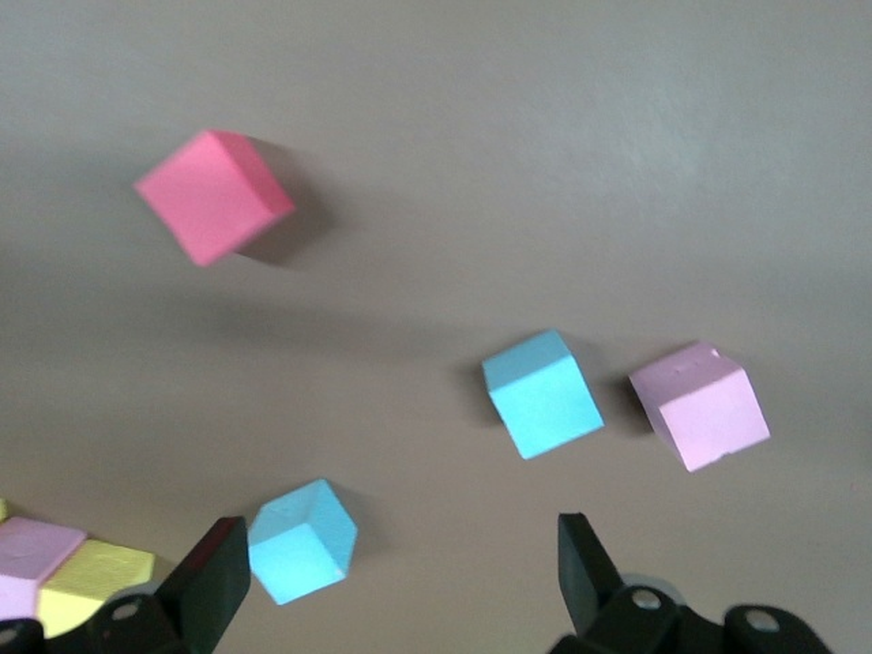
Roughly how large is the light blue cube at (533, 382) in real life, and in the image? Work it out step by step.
True size ≈ 8.0 cm
Opposite edges: (517, 345), (562, 444)
Size in the image = √((562 − 517)² + (444 − 345)²) = 109 px
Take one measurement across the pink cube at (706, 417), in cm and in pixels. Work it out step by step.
True size ≈ 8.0 cm
Opposite edges: (677, 351), (723, 455)
Size in the image = √((723 − 677)² + (455 − 351)²) = 114 px
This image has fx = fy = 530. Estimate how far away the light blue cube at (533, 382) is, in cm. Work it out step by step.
Depth = focal length × true size ÷ size in the image = 530 × 8.0 ÷ 109 = 38.9 cm
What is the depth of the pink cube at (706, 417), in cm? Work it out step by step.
Depth = focal length × true size ÷ size in the image = 530 × 8.0 ÷ 114 = 37.2 cm
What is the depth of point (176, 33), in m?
0.343
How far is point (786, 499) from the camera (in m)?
0.447
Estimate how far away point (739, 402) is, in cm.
35.5
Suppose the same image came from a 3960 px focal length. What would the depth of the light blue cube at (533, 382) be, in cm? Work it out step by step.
Depth = focal length × true size ÷ size in the image = 3960 × 8.0 ÷ 109 = 290.6 cm
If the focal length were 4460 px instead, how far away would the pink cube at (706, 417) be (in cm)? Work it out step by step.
Depth = focal length × true size ÷ size in the image = 4460 × 8.0 ÷ 114 = 313.0 cm
